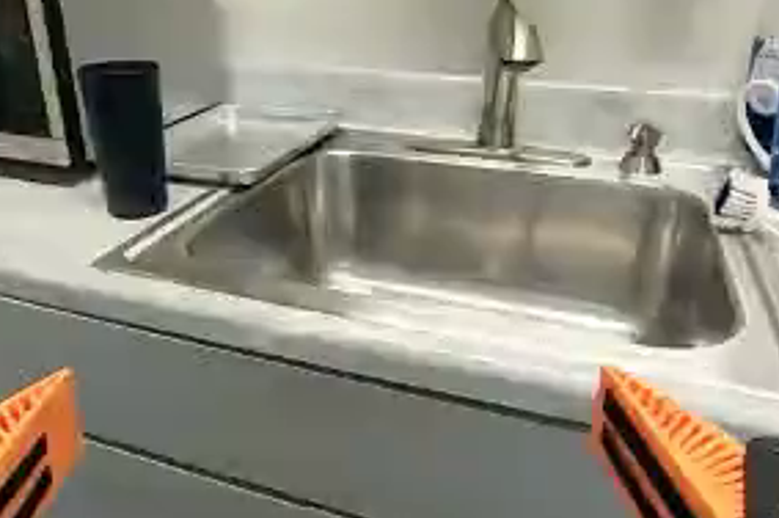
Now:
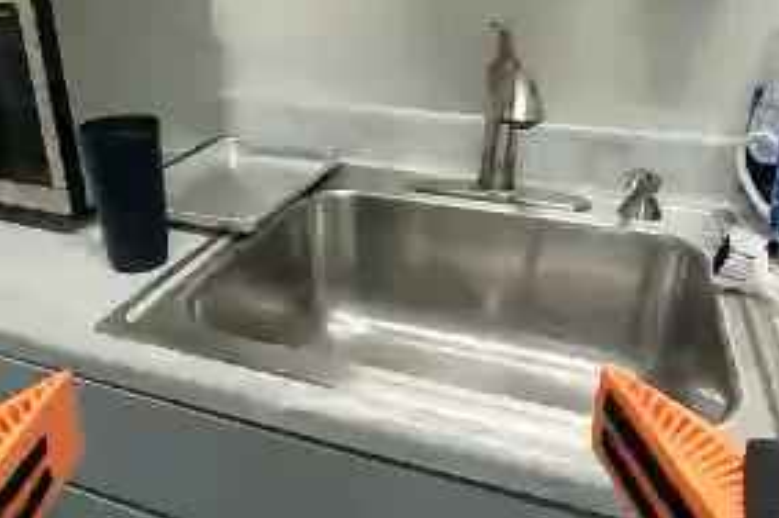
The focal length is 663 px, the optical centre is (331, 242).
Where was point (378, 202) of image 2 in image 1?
[378, 161]
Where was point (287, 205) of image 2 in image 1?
[286, 162]
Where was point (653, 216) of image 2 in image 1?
[653, 170]
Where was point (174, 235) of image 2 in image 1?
[173, 188]
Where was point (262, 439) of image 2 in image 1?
[261, 369]
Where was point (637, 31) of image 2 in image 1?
out of view
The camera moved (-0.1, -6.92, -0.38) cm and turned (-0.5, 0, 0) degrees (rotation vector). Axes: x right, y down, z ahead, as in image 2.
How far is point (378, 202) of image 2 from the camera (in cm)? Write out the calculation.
Match in image 1: (378, 161)
Lens distortion: small
Corrected for the turn = (378, 161) rotated by (0.5, 0, 0) degrees = (378, 155)
Disparity in y = 155 - 202 = -47 px
Pixels from centre = 155 - 242 = -87 px
Depth = (focal length * move down - pixels from centre * move ahead) / disparity = (663 * (-6.92) - (-87) * (-0.38)) / (-47) = (-4587.96 - 33.06) / (-47) = -4621.02 / (-47) = 98.3 cm
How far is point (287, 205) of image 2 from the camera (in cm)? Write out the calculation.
Match in image 1: (286, 162)
Lens distortion: small
Corrected for the turn = (286, 162) rotated by (0.5, 0, 0) degrees = (286, 156)
Disparity in y = 156 - 205 = -49 px
Pixels from centre = 156 - 242 = -86 px
Depth = (focal length * move down - pixels from centre * move ahead) / disparity = (663 * (-6.92) - (-86) * (-0.38)) / (-49) = (-4587.96 - 32.68) / (-49) = -4620.64 / (-49) = 94.3 cm
